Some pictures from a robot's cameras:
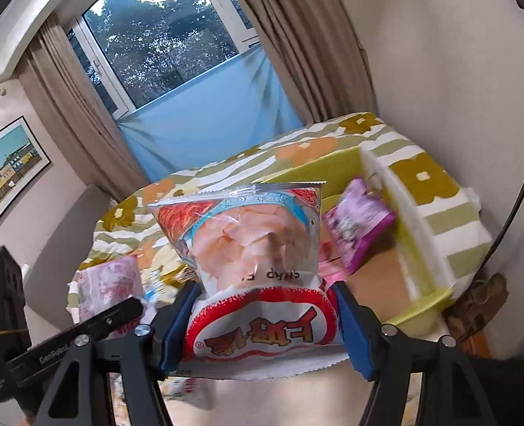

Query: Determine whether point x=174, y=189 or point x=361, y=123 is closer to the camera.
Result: point x=361, y=123
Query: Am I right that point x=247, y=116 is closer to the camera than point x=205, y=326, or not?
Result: no
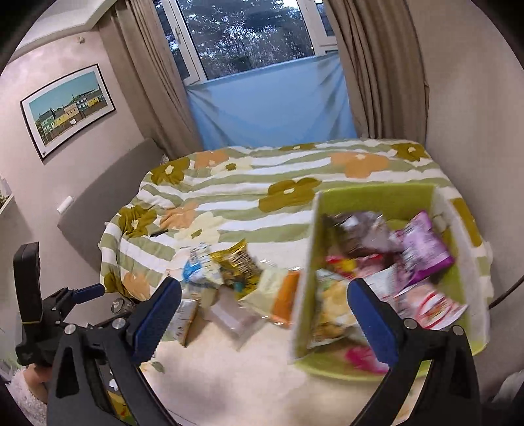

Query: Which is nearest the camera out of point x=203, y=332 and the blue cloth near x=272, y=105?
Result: point x=203, y=332
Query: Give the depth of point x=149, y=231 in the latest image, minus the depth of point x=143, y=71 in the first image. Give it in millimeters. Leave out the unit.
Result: -222
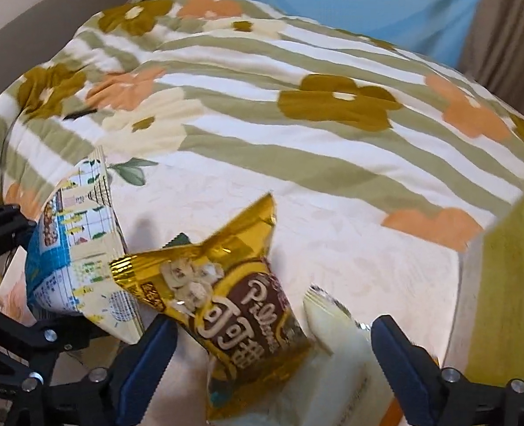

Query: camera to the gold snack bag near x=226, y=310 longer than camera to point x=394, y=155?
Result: no
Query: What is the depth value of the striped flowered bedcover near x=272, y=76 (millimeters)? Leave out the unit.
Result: 640
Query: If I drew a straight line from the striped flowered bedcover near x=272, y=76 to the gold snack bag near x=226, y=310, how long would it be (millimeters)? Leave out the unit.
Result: 665
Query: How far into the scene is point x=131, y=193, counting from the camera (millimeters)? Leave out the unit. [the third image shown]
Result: 237
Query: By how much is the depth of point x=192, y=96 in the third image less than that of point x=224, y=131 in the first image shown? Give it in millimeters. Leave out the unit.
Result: 946
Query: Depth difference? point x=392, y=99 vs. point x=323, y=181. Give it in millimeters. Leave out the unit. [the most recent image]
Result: 119
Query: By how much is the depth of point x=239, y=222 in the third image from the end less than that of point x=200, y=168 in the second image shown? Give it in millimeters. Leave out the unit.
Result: 1192
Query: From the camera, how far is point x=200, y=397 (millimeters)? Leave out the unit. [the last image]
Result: 146
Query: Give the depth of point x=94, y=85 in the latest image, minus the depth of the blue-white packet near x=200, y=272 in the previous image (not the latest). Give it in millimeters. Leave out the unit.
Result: 300
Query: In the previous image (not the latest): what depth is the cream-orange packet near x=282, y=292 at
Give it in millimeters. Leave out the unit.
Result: 321
